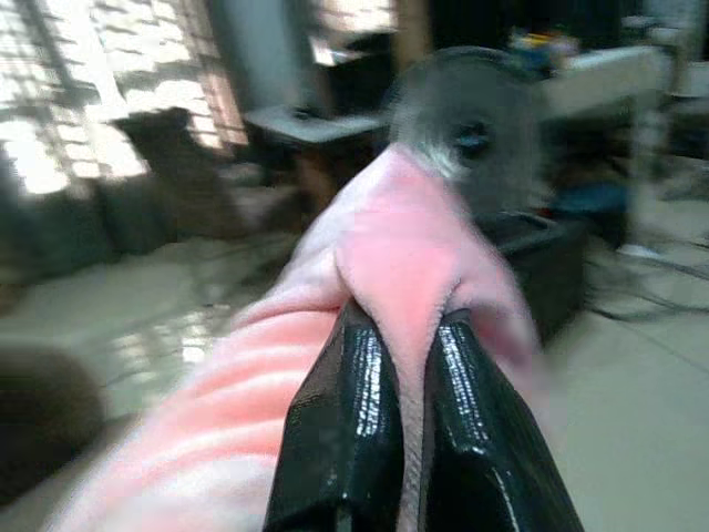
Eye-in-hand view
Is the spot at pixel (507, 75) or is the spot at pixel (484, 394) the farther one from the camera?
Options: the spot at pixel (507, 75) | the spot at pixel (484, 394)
the spot at pixel (507, 75)
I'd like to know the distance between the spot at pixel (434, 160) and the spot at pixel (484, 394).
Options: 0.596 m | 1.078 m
1.078 m
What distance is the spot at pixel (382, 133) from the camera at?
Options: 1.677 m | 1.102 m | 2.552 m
1.102 m
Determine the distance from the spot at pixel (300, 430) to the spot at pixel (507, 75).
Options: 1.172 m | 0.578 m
1.172 m
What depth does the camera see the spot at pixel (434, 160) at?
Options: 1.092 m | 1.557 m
1.092 m
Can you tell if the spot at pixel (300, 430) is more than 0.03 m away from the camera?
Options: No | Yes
Yes
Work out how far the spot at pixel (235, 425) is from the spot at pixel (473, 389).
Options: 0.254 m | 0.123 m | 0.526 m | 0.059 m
0.059 m
